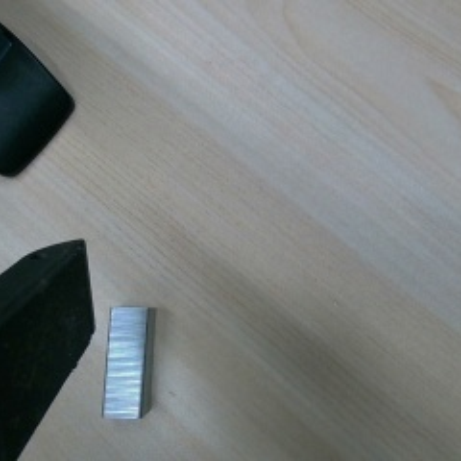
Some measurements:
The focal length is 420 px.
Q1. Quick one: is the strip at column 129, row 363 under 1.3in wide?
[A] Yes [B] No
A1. A

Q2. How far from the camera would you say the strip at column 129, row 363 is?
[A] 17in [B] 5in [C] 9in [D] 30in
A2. B

